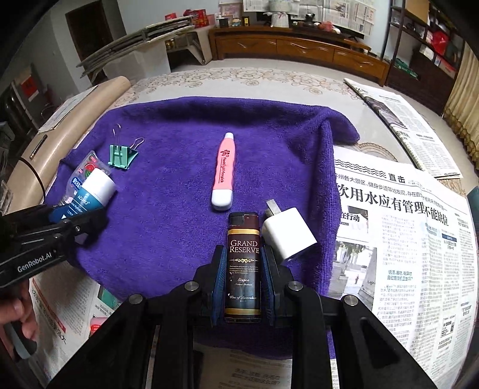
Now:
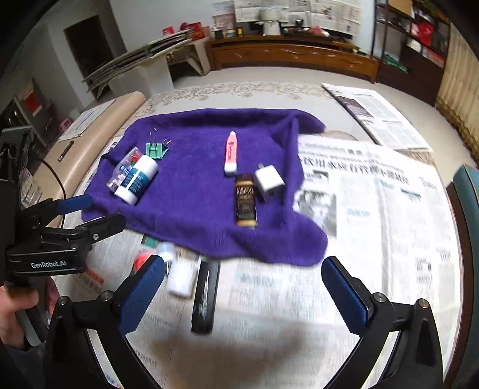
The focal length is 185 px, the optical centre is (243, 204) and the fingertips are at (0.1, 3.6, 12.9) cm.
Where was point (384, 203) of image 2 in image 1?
[428, 258]
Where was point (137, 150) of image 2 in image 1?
[94, 156]
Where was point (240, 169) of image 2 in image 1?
[238, 201]
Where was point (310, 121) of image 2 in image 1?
[343, 126]
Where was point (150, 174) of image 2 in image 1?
[104, 196]
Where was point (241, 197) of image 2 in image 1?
[237, 259]
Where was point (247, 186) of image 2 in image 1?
[248, 238]
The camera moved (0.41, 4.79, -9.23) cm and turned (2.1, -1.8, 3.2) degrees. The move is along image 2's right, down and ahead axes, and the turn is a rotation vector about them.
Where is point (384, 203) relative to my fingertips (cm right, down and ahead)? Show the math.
In image 1: (428, 258)
Lens distortion: too large to triangulate
Estimated depth ~ 19.2 cm
Right of the camera ~ 18.8 cm
Down from the camera ~ -0.1 cm
From the fingertips = (right, down, depth) - fingertips = (18.8, -0.1, 19.2) - (0.1, 3.6, 12.9) = (18.7, -3.7, 6.3) cm
Would closing now pinch that exact spot? no
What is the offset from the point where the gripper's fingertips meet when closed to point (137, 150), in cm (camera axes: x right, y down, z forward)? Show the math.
In image 1: (94, 156)
Lens distortion: too large to triangulate
Estimated depth ~ 25.8 cm
Right of the camera ~ -17.2 cm
Down from the camera ~ -8.8 cm
From the fingertips = (right, down, depth) - fingertips = (-17.2, -8.8, 25.8) - (0.1, 3.6, 12.9) = (-17.3, -12.4, 12.9) cm
Would closing now pinch that exact spot? no
